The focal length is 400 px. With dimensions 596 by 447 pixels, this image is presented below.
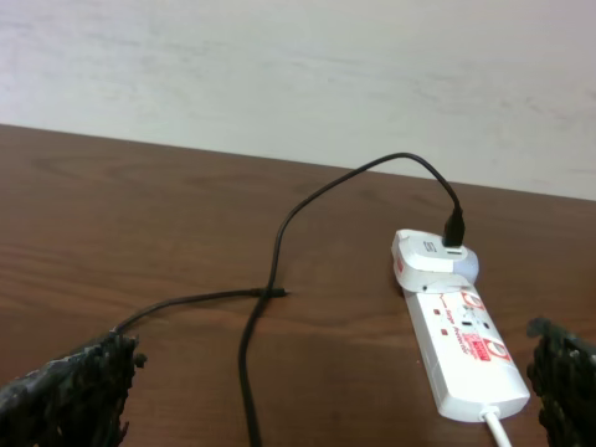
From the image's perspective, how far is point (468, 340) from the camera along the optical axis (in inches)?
11.38

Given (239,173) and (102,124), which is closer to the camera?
(239,173)

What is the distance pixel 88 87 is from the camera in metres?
0.570

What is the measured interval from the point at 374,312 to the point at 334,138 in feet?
1.007

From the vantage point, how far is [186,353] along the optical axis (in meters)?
0.294

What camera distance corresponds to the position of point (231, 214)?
0.460 metres

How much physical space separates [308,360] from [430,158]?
39.3 centimetres

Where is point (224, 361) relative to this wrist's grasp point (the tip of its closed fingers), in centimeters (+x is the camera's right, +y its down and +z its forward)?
(-5.8, 6.4, 19.5)

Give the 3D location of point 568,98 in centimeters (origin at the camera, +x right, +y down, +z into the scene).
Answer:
(36.9, -17.1, 52.2)

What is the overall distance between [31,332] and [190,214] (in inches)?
7.52

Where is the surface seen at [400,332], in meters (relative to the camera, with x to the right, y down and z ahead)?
(0.085, 0.090, 0.328)

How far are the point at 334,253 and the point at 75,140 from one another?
41.5cm

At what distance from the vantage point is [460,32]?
1.624 ft

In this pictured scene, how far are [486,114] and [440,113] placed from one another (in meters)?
0.064

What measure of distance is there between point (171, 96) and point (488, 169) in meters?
0.468

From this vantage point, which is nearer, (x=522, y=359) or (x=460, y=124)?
(x=522, y=359)

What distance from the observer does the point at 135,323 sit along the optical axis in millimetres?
315

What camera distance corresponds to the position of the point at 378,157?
1.926 ft

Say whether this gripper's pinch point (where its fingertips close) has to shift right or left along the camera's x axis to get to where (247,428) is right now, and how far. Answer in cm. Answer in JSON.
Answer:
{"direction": "left", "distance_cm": 3.6}

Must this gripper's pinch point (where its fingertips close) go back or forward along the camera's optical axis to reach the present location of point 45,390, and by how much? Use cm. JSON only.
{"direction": "back", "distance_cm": 2.3}

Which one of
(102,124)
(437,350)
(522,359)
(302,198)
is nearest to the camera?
(437,350)

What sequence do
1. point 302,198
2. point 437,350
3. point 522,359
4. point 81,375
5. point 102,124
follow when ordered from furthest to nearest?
point 102,124 > point 302,198 > point 522,359 > point 437,350 > point 81,375

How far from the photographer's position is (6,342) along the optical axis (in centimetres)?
29.0

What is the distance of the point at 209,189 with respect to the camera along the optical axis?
0.504 metres

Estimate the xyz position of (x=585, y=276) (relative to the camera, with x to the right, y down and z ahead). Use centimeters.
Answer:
(31.4, 5.8, 41.7)

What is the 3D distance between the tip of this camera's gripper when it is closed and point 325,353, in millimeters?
219

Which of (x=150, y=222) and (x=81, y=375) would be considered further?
(x=150, y=222)
